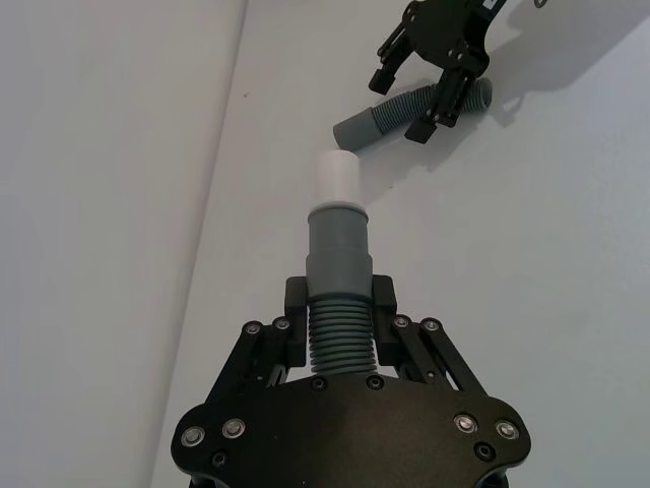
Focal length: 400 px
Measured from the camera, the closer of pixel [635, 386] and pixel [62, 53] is pixel [635, 386].
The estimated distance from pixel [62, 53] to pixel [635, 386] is 44.6 centimeters.
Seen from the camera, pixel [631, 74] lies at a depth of 29.0 centimeters.
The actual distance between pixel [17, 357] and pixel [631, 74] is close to 46.6 centimeters.
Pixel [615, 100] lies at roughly 28.6 centimeters from the camera.
